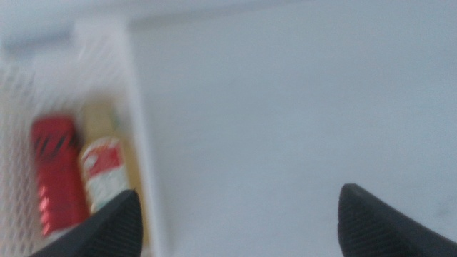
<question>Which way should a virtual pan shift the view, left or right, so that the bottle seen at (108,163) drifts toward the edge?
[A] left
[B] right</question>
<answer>B</answer>
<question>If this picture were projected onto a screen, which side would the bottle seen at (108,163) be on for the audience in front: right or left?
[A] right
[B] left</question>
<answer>B</answer>
